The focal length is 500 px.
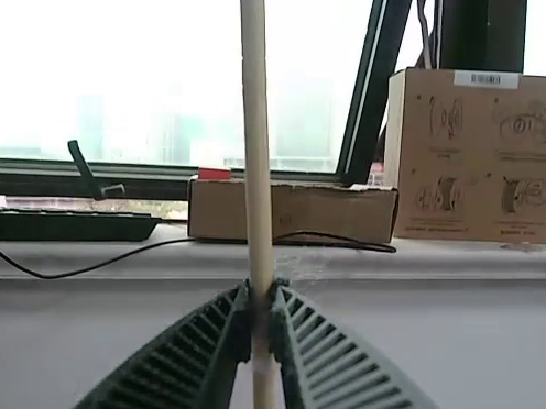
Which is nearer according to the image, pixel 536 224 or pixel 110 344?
pixel 110 344

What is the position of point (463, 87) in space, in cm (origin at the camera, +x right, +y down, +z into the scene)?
(19.4, -11.9, 51.1)

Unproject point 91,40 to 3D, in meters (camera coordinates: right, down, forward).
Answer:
(-0.252, -0.229, 0.699)

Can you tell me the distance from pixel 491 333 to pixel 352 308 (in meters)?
0.154

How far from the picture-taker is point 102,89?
2.339 feet

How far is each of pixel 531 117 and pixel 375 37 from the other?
0.290m

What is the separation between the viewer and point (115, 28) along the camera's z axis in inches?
27.66

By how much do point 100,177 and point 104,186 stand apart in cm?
1.3

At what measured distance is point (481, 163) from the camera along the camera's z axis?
0.520 m

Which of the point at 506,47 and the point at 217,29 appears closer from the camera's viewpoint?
the point at 506,47

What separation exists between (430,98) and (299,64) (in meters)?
0.296

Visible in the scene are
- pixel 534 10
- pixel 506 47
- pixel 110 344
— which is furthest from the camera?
pixel 534 10

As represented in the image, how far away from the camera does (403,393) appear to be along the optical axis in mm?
89

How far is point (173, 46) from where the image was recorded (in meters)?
0.723

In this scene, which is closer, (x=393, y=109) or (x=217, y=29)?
(x=393, y=109)

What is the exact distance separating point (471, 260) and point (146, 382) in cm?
42.2

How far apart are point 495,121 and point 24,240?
0.454m

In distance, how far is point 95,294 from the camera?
16.21 inches

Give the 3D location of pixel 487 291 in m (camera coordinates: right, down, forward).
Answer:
(0.212, 0.087, 0.494)

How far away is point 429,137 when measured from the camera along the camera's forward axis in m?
0.518

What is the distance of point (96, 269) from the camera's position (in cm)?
38.6

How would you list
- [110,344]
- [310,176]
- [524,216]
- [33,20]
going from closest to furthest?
[110,344], [524,216], [33,20], [310,176]

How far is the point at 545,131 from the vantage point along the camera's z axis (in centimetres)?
51.6
